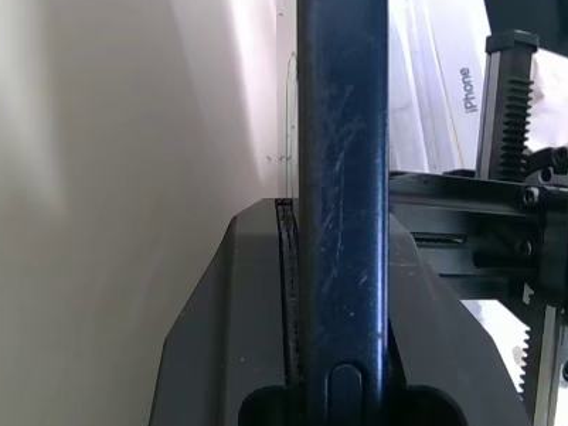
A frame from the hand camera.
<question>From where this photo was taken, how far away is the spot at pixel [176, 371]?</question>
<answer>Depth: 2.5 inches.</answer>
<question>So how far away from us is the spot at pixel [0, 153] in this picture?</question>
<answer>The camera is 3.5 inches from the spot at pixel [0, 153].</answer>
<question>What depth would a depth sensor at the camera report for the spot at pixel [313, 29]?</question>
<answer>Depth: 2.3 inches.</answer>
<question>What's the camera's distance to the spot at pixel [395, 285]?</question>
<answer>It's about 2.9 inches away.</answer>
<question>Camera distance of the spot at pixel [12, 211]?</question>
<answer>Maybe 3.5 inches.</answer>
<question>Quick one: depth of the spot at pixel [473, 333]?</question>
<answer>Close to 2.7 inches.</answer>
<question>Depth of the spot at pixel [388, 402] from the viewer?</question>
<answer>Roughly 2.5 inches.</answer>
